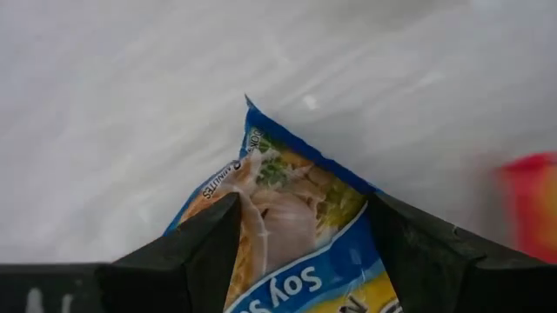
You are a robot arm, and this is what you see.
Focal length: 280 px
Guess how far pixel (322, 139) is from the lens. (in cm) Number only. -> 13
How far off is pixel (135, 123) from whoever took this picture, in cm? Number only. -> 14
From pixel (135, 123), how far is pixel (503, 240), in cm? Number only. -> 18
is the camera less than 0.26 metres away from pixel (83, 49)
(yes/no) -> Yes.
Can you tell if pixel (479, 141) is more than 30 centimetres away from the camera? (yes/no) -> No.
